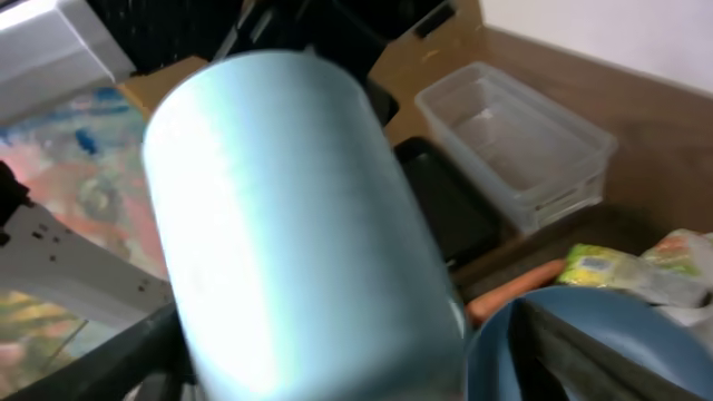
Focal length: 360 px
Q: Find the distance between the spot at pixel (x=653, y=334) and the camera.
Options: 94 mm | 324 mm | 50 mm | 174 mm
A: 324 mm
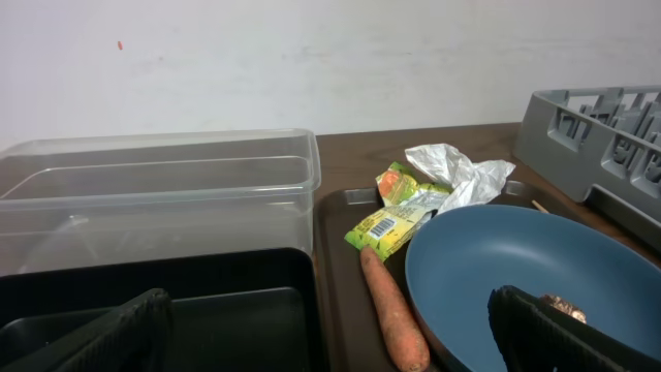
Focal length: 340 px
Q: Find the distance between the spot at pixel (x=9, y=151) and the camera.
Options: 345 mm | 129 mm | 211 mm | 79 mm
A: 345 mm
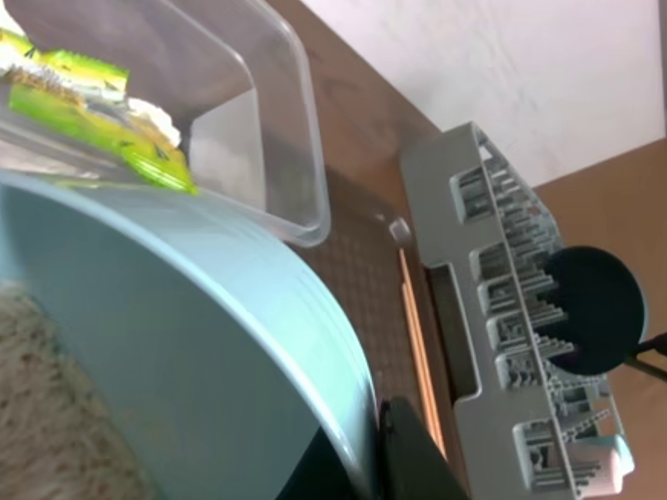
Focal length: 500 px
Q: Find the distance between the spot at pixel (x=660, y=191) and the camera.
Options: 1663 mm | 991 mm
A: 991 mm
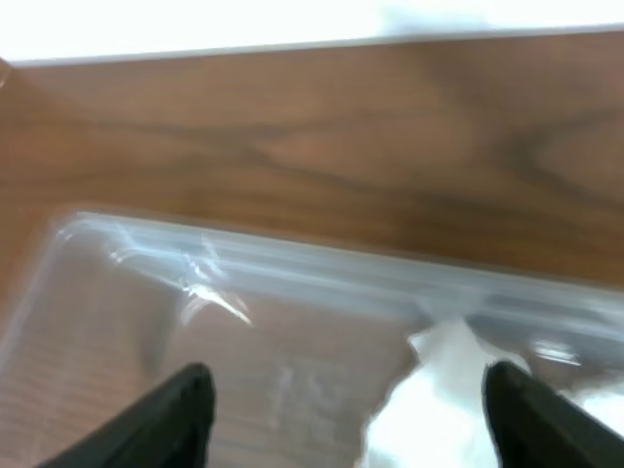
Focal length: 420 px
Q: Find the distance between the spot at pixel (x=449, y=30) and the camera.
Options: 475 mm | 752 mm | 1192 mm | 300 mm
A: 300 mm
